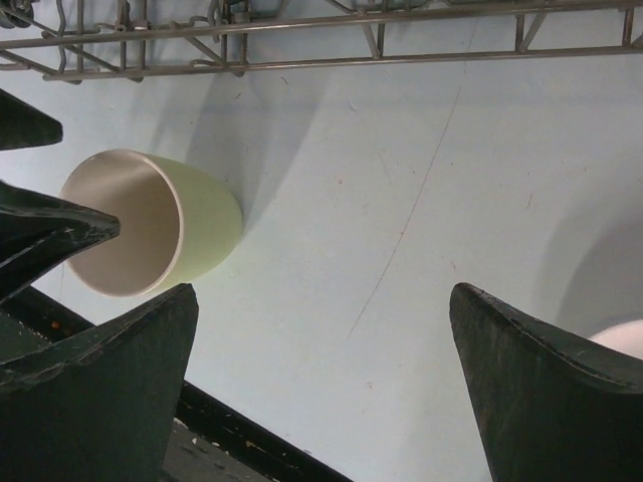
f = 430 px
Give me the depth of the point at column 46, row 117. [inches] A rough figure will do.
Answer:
Somewhere near 10 inches.
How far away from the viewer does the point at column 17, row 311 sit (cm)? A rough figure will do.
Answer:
The point at column 17, row 311 sits about 38 centimetres away.
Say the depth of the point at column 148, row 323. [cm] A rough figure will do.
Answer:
11 centimetres or so.
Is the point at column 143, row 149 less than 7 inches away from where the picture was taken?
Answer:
no
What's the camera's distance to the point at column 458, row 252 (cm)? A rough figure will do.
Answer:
29 centimetres, roughly.
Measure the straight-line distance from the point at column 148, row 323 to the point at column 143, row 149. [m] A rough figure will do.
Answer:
My estimate is 0.27 metres.
